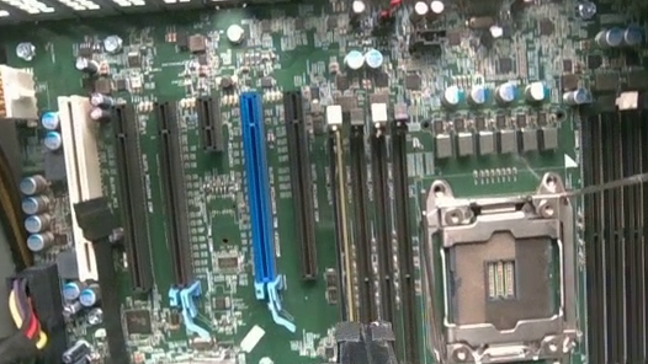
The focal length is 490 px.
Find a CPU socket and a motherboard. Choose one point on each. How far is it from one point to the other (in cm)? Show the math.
CPU socket: pixel (500, 289), depth ~ 24.3 cm
Motherboard: pixel (308, 166), depth ~ 23.5 cm
Offset in the image plane ~ 11.4 cm
Depth offset = 24.3 - 23.5 = 0.8 cm
Distance = sqrt(offset in the image plane**2 + depth offset**2) = sqrt(11.4**2 + 0.8**2) = 11.4 cm
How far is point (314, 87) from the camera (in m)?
0.234
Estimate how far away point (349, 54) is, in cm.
22.7
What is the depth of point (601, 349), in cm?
24.4
